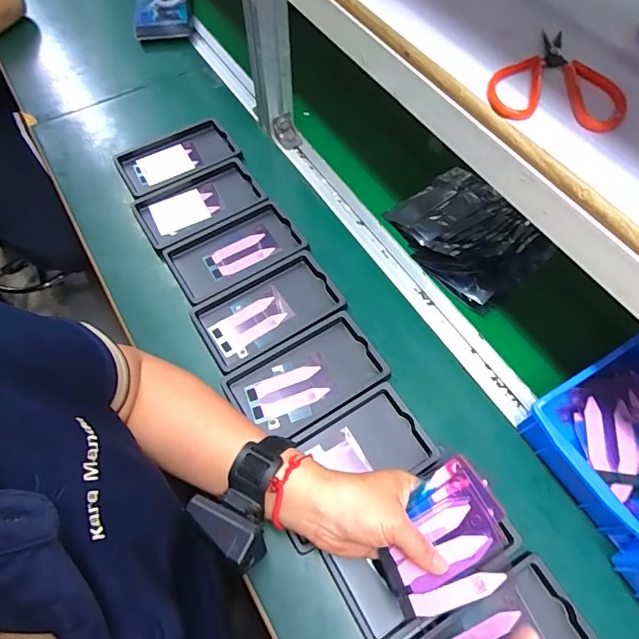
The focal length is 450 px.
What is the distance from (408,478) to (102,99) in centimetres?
69.9

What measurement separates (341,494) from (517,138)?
0.994 feet

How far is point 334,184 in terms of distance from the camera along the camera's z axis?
2.068 feet

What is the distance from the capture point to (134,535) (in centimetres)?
26.7

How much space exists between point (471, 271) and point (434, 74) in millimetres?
209

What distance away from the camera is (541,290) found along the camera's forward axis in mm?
545

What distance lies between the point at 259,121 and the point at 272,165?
9.4 cm

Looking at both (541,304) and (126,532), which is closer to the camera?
(126,532)

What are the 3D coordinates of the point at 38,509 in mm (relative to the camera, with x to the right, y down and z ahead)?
(-122, 83, 196)

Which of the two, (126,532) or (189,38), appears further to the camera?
(189,38)

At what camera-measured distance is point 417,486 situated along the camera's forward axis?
368mm

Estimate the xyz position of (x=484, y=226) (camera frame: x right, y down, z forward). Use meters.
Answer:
(0.200, -0.112, 0.547)

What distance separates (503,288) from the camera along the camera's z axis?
20.66 inches

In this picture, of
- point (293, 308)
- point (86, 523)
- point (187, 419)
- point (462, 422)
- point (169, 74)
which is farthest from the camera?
point (169, 74)

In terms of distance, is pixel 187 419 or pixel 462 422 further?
pixel 462 422

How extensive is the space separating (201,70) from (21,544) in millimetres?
732

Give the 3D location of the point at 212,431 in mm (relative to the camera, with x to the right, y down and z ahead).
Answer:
(-89, 93, 376)

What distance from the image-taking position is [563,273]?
55.7cm

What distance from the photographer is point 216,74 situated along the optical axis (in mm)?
717

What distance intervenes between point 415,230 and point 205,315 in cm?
27.0

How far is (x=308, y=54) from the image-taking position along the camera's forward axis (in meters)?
0.724

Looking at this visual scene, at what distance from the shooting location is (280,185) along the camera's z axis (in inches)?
24.37

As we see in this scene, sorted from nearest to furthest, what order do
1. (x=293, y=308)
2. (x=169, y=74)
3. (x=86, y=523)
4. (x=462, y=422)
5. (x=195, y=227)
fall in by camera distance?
(x=86, y=523) < (x=462, y=422) < (x=293, y=308) < (x=195, y=227) < (x=169, y=74)
